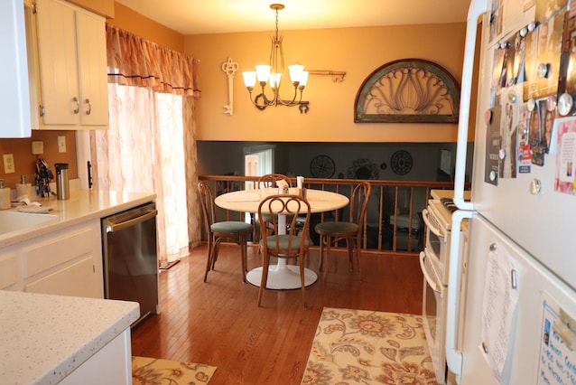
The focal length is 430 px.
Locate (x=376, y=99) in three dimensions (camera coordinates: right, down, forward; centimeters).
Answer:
(95, -100, 465)

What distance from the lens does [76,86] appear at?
278 centimetres

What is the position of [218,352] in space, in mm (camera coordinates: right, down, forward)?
(-427, 985, 2657)

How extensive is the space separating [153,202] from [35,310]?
2035 millimetres

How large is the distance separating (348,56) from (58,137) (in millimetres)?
2986

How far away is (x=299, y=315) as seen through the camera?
10.4ft

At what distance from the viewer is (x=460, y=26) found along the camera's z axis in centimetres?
439

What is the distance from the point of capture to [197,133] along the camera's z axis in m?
5.13

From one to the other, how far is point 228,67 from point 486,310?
14.0ft

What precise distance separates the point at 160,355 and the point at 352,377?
116 centimetres

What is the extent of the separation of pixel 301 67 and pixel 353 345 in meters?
2.37

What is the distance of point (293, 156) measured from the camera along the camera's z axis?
6.15m

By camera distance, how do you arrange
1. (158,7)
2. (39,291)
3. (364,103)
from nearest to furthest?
(39,291)
(158,7)
(364,103)

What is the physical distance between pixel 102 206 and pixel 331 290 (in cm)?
198

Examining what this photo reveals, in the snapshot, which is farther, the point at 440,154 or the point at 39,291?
the point at 440,154

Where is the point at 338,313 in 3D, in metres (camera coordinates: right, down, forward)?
(0.37, 0.90, 3.21)

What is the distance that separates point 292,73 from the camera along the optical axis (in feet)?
12.5

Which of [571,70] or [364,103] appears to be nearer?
[571,70]

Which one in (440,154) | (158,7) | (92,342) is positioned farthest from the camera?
(440,154)

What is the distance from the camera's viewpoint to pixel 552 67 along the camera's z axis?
0.83m

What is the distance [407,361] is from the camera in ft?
8.42

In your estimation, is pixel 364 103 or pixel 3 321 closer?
pixel 3 321

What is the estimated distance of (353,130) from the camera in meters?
4.75
